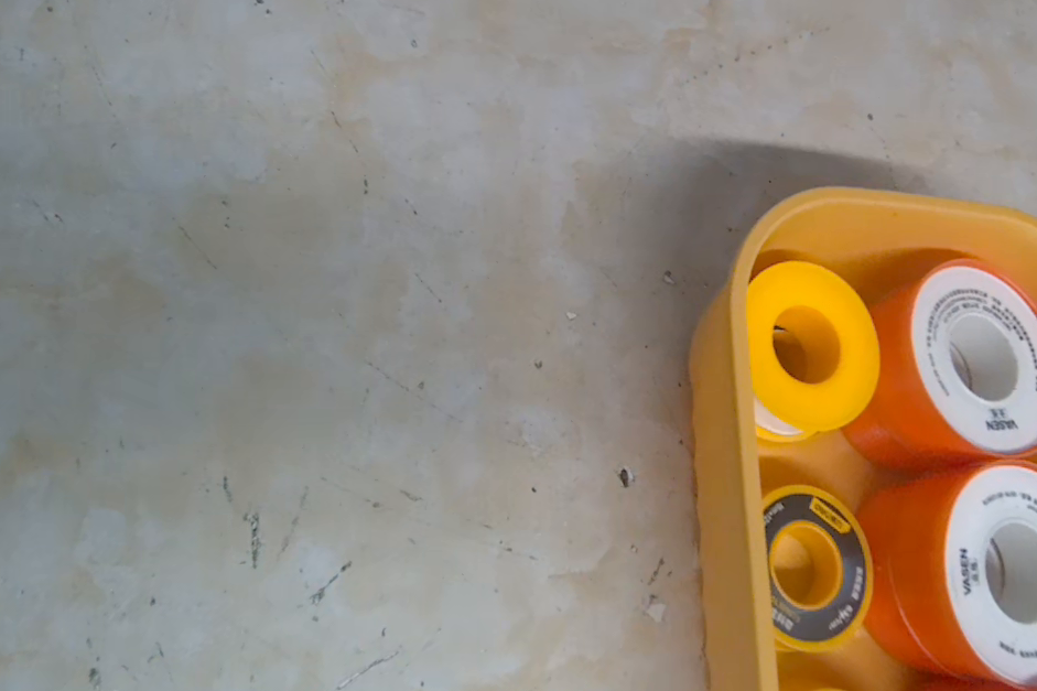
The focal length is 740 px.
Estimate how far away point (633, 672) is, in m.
0.26
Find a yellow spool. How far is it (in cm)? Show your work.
Location: (810, 322)
Endpoints: (806, 261), (821, 431)
Size in pixels = sqrt((821 - 806)^2 + (431 - 261)^2) = 171 px
Physical size ≈ 5.8 cm
Depth = focal length * physical size / size in pixels = 740 * 5.8 / 171 = 25.1 cm
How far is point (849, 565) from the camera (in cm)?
26.9
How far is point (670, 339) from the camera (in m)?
0.30
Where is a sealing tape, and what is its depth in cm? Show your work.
Location: (972, 391)
Endpoints: (936, 267), (959, 456)
Size in pixels = sqrt((959 - 936)^2 + (456 - 267)^2) = 190 px
Physical size ≈ 6.6 cm
Depth = focal length * physical size / size in pixels = 740 * 6.6 / 190 = 25.7 cm
